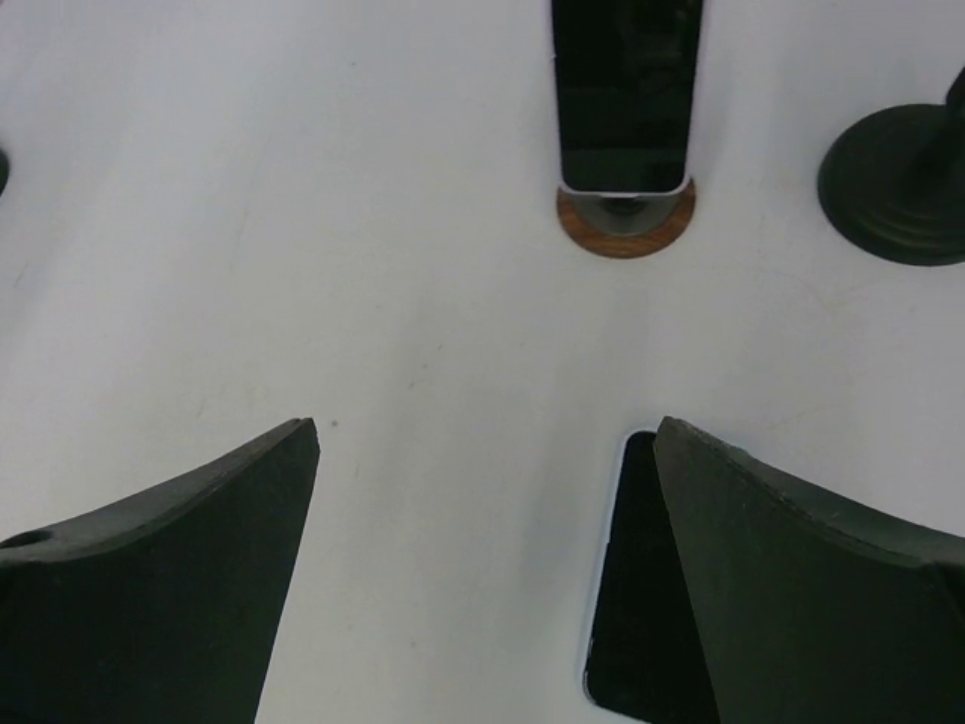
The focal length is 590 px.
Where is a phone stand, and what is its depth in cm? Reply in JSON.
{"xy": [611, 227], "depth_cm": 38.8}
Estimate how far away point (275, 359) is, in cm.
41.5
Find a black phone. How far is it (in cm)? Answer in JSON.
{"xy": [624, 52], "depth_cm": 28.1}
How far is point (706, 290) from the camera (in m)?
0.37
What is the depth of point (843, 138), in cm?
37.9
